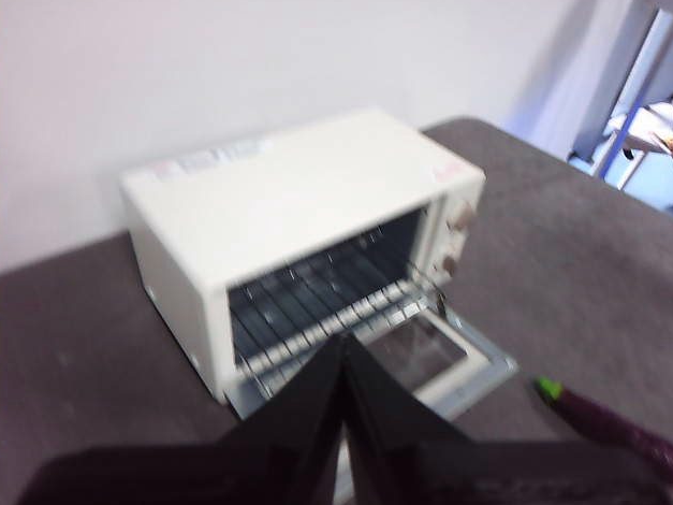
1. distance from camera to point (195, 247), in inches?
I'd say 17.4 inches.
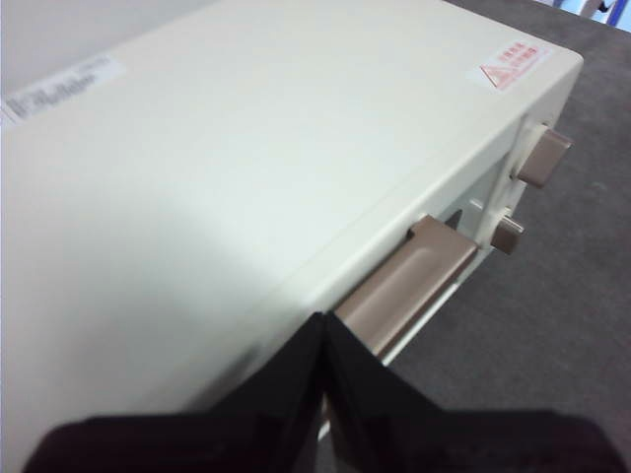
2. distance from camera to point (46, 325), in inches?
I'd say 6.2 inches.
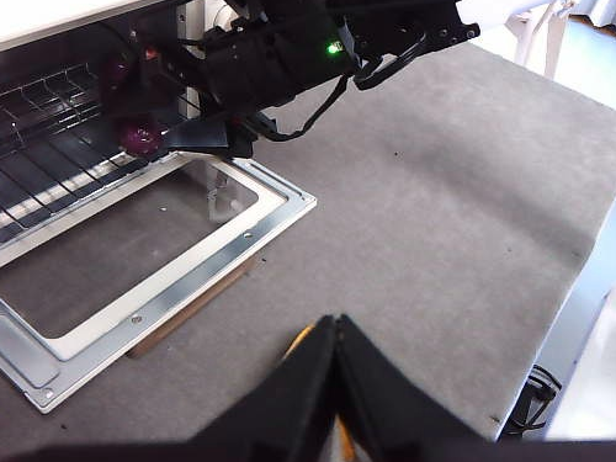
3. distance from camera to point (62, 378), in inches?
I'd say 15.2 inches.
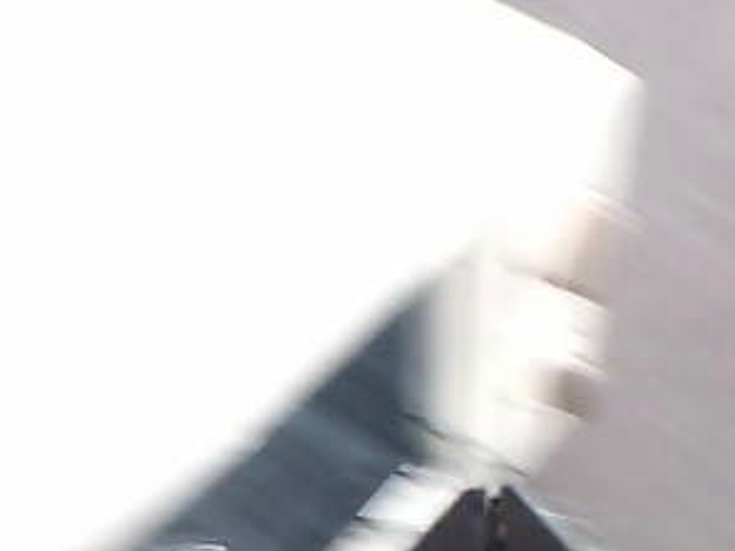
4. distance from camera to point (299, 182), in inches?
I'd say 12.9 inches.
